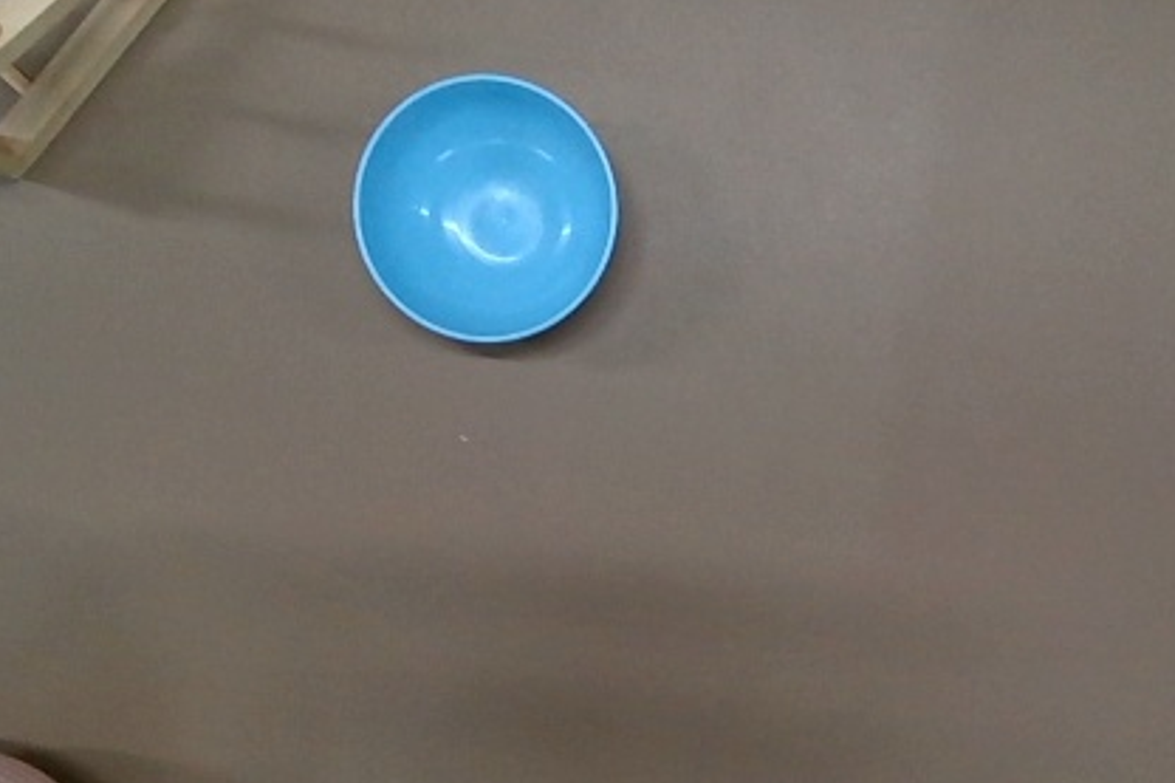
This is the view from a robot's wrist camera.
Q: Judging by the image, how wide do you think the blue bowl at (x=484, y=182) is?
A) 0.211 meters
B) 0.133 meters
A: B
